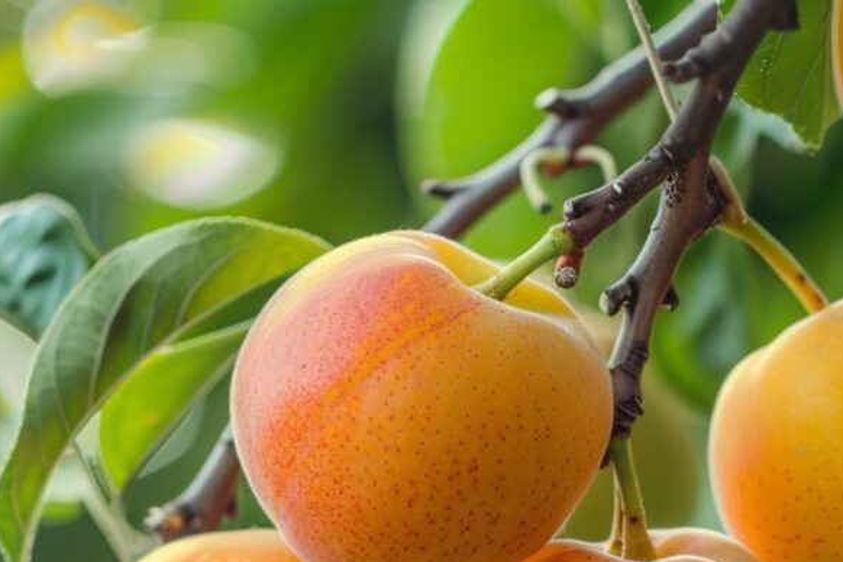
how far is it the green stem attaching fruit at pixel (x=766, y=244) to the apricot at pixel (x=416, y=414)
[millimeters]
64 millimeters.

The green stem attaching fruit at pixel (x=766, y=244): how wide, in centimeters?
0.3 centimeters.

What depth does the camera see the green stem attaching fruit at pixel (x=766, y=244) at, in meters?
0.300 meters.

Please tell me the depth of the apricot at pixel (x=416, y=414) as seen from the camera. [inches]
10.3 inches.

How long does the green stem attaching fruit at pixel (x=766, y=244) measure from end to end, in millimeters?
23 millimeters.

